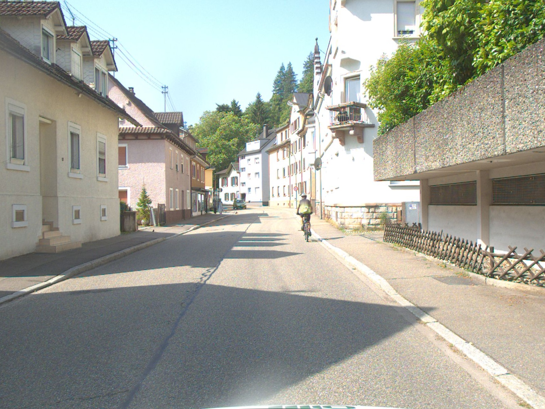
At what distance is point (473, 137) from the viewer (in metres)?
9.54

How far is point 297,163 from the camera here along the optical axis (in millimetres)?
76003

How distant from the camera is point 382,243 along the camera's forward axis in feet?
58.5

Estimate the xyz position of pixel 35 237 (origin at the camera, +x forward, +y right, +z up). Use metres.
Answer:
(16.30, -6.96, -0.93)

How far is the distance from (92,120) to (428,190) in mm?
12931

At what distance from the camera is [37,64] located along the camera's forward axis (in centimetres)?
1446

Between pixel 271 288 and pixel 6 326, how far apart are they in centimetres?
421

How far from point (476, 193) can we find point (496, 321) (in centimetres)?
786

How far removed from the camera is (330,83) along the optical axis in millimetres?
32654

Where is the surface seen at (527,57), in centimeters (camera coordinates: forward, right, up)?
(747, 349, 192)

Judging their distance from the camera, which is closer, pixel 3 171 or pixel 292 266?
pixel 292 266

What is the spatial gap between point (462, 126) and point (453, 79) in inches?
59.2

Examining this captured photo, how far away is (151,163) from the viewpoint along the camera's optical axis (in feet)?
117

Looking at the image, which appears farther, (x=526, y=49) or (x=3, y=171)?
(x=3, y=171)

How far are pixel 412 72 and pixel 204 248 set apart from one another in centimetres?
891

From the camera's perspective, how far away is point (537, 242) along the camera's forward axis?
35.6 feet

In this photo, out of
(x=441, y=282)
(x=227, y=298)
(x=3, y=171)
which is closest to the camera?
(x=227, y=298)

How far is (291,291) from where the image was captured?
9409 mm

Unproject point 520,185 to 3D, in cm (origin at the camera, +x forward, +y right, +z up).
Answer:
(1172, 532, 39)

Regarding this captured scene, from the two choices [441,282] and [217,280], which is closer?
[441,282]

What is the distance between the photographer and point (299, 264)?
13.5 metres

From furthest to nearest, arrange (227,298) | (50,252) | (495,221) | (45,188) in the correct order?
(45,188) → (50,252) → (495,221) → (227,298)

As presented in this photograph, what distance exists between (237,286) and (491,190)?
689 centimetres
